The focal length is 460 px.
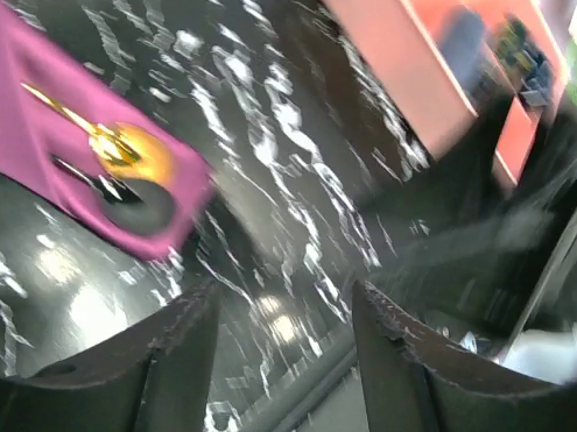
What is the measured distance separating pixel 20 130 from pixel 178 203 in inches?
4.13

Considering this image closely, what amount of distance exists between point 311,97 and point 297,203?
10.7 centimetres

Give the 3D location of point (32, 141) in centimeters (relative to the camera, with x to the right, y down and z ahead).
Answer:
(-15.7, -4.6, 28.0)

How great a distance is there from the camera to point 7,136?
10.85 inches

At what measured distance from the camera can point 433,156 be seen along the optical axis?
0.537m

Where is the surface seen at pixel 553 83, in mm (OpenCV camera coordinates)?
(349, -175, 595)

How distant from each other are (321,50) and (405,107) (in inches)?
4.57

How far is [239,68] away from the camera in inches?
15.66

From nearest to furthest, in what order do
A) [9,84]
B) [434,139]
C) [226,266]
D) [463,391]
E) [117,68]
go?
[463,391], [9,84], [117,68], [226,266], [434,139]

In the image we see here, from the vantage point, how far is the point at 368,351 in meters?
0.119

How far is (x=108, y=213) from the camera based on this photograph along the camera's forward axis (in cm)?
30.4

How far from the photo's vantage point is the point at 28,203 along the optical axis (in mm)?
290

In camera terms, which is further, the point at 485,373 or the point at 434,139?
the point at 434,139

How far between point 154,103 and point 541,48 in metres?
0.517

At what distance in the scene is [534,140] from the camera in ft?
1.846

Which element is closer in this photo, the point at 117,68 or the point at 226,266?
the point at 117,68

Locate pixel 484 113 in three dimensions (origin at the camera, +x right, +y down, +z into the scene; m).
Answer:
(0.219, -0.115, 0.508)

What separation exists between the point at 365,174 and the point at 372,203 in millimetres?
31

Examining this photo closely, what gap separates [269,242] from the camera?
0.395 m

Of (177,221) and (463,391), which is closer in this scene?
(463,391)

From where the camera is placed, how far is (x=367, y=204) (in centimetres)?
47.2

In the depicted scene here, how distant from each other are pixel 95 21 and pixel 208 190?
0.145 m

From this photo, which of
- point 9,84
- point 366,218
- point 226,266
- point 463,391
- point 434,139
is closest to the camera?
point 463,391
